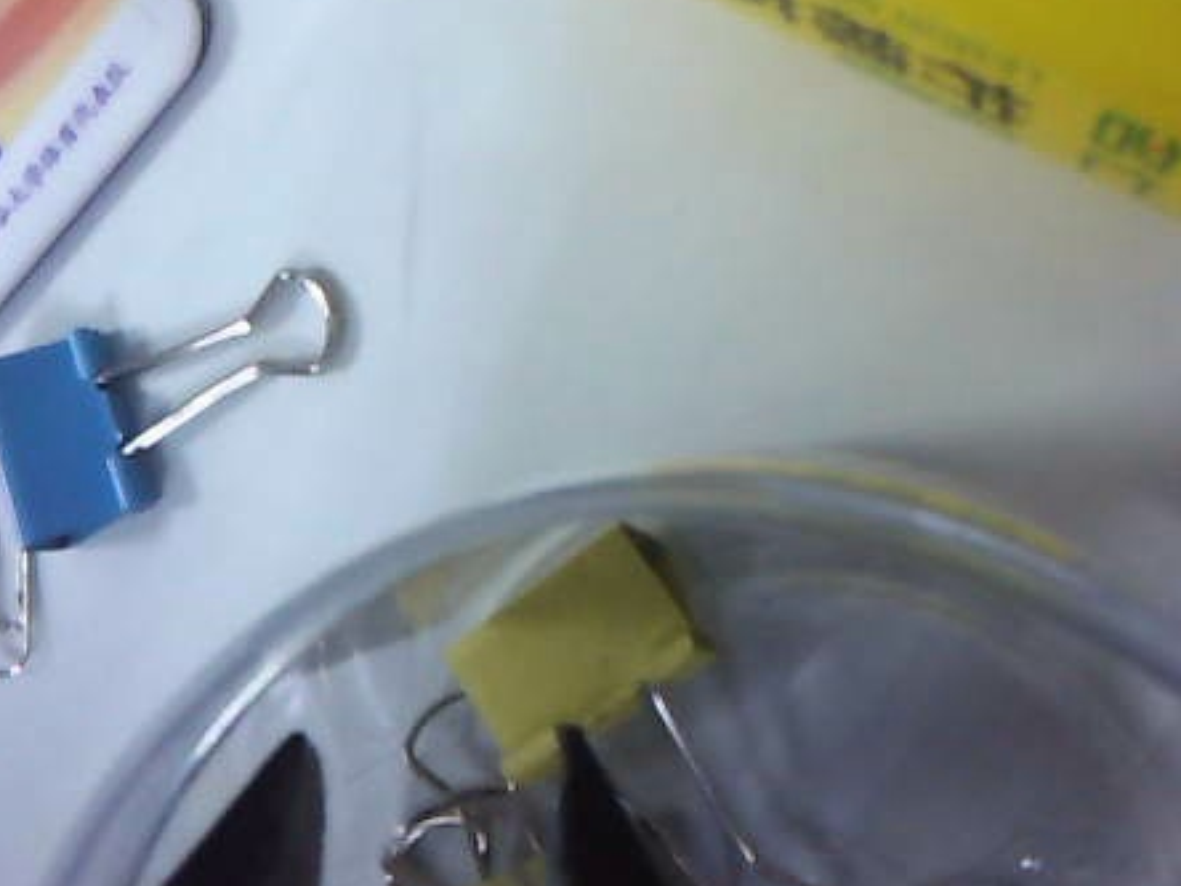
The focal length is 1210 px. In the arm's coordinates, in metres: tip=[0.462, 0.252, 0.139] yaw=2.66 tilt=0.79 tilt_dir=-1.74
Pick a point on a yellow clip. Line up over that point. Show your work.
Yellow clip: pixel (573, 647)
Going straight down, the gripper lands at: (575, 688)
Gap right in the picture: about 0.000 m
Gap up in the picture: about 0.004 m
Picture right, in the arm's axes = (cos(yaw), sin(yaw)) = (cos(2.66), sin(2.66)) = (-0.886, 0.463)
Picture up, in the arm's axes = (-sin(yaw), cos(yaw)) = (-0.463, -0.886)
Move = gap right * picture right + gap up * picture up = 0.000 * (-0.886, 0.463) + 0.004 * (-0.463, -0.886) = (-0.002, -0.004) m
New position = tip + move = (0.462, 0.252) + (-0.002, -0.004) = (0.460, 0.248) m
Length of the move = sqrt((-0.002)^2 + (-0.004)^2) = 0.004 m
Already lined up (within 0.02 m)? 0.004 < 0.02, so yes
